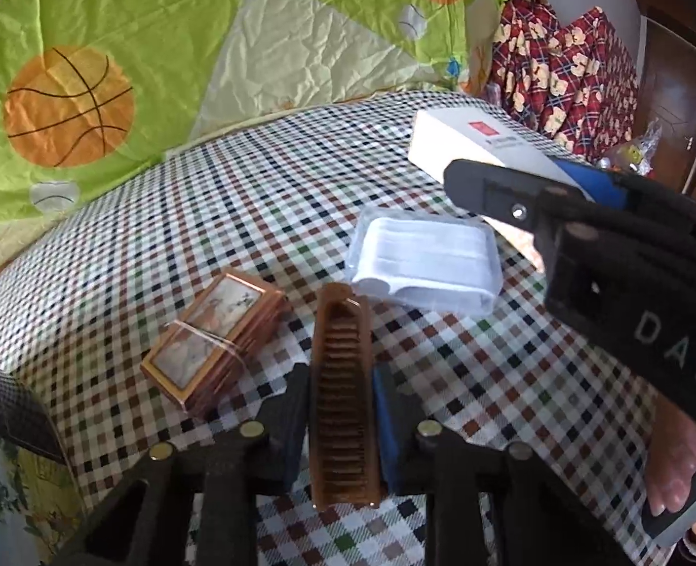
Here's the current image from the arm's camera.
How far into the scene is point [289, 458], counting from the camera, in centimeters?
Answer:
7 centimeters
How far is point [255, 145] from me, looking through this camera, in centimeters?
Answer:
30 centimeters
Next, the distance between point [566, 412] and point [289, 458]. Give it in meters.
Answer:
0.13 meters
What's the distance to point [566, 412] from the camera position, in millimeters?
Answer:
108 millimeters
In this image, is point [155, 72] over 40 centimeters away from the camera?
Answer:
no
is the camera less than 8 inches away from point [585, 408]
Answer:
yes
